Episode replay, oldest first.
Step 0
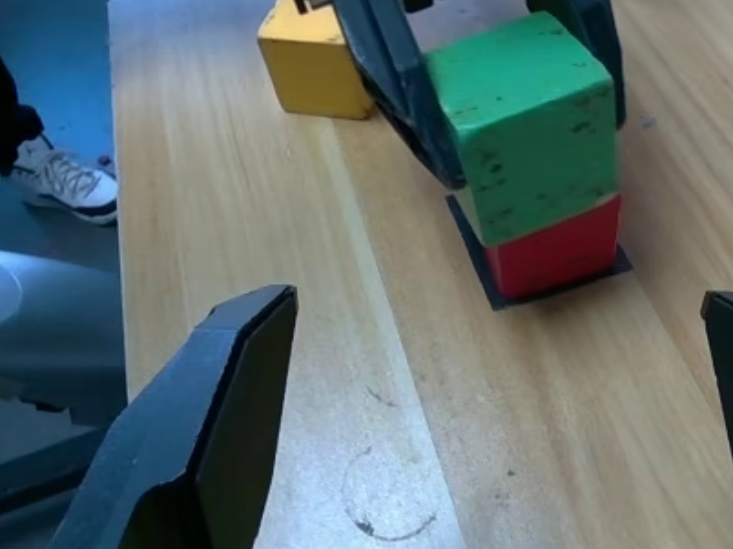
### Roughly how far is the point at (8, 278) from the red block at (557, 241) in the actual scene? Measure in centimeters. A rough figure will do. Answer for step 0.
Close to 35 centimeters.

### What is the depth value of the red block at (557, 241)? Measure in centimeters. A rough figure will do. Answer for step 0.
About 22 centimeters.

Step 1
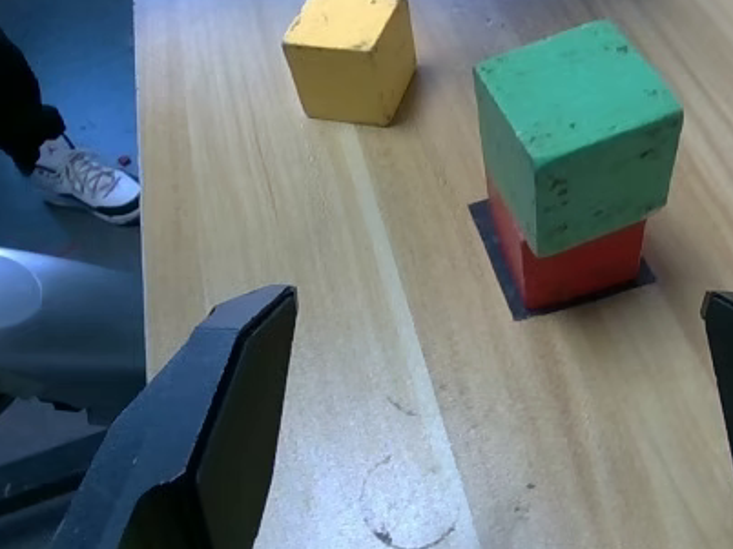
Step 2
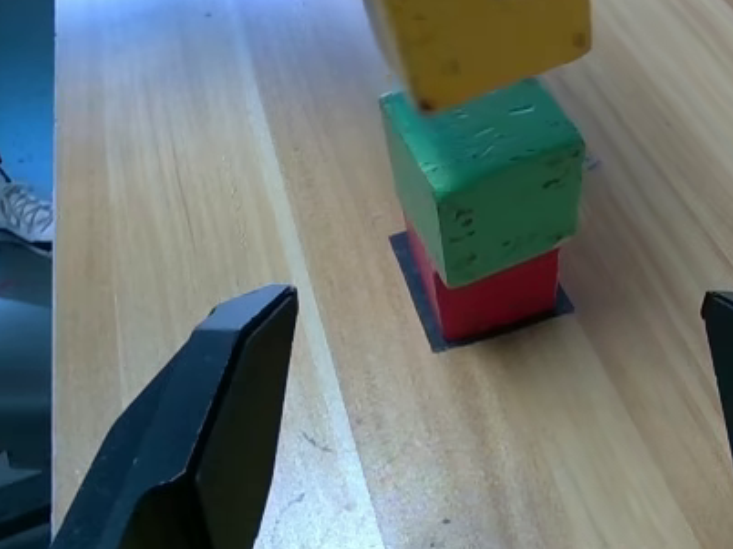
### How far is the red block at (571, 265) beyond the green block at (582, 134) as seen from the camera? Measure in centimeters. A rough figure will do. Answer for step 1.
That's about 5 centimeters.

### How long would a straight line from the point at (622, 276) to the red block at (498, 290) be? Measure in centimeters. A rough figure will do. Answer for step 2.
About 5 centimeters apart.

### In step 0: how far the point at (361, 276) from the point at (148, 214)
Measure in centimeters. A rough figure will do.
Roughly 10 centimeters.

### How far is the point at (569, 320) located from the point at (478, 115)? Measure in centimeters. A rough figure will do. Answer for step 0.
Roughly 9 centimeters.

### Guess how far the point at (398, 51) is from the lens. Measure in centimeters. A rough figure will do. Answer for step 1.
30 centimeters, roughly.

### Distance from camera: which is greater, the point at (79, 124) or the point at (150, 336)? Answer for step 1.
The point at (79, 124) is deeper.

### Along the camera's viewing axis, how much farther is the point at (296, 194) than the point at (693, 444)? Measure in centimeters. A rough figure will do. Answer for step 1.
Estimated 10 centimeters.

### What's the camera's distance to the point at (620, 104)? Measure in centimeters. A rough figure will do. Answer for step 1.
Roughly 17 centimeters from the viewpoint.

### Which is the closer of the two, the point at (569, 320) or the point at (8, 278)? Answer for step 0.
The point at (569, 320) is closer to the camera.

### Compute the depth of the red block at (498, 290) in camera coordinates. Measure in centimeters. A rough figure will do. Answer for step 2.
Estimated at 22 centimeters.

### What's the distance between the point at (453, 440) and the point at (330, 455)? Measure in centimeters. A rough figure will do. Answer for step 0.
Roughly 4 centimeters.

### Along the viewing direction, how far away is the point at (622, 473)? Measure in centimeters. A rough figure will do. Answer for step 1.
Roughly 20 centimeters.

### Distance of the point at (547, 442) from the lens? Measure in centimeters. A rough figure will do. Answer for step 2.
Estimated at 21 centimeters.

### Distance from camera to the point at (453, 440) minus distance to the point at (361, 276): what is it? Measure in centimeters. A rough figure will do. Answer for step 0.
Close to -4 centimeters.

